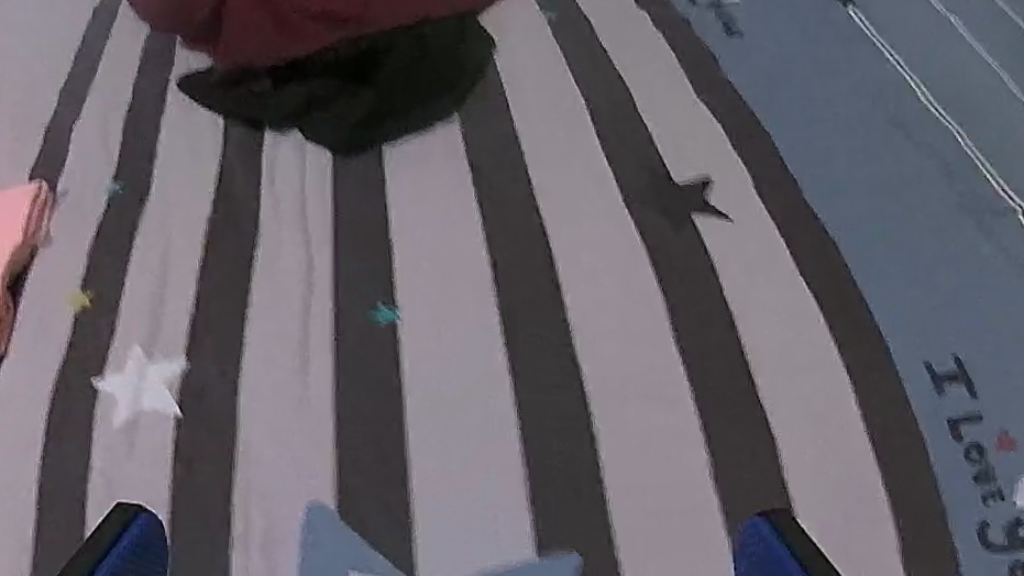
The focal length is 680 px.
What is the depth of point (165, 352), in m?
0.418
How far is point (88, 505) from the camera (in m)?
0.359
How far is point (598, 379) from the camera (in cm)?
38.7
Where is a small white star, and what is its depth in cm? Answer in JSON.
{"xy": [144, 387], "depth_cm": 40.4}
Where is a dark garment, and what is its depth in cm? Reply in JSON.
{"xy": [358, 95], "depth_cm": 51.5}
